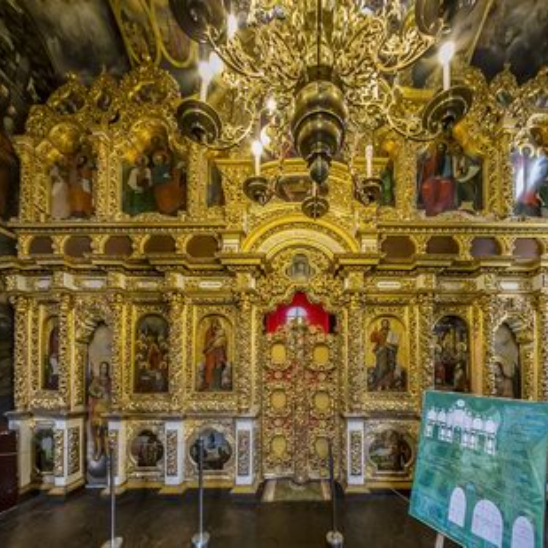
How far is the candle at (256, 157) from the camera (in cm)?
319.7
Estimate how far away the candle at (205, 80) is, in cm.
242.6
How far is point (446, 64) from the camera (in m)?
2.35
